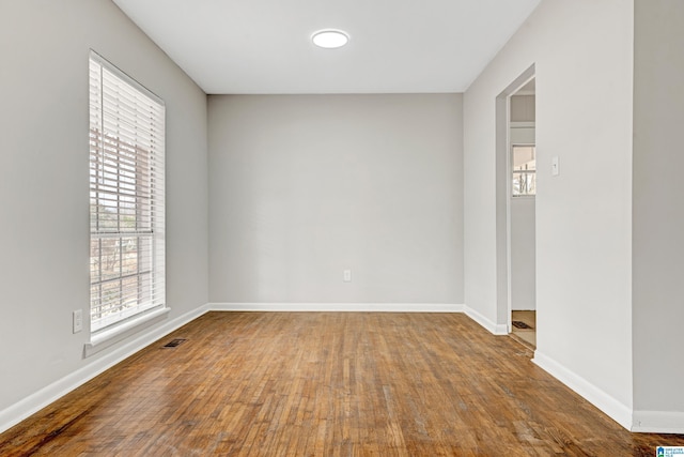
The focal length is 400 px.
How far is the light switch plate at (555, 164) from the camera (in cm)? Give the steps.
Opposite edges: (555, 155), (555, 175)
Actual size ~ 12.8 cm
Size in the image = 175 - 155 = 20 px
Distance = focal length * actual size / size in the image = 400 * 12.8 / 20 = 256.0 cm
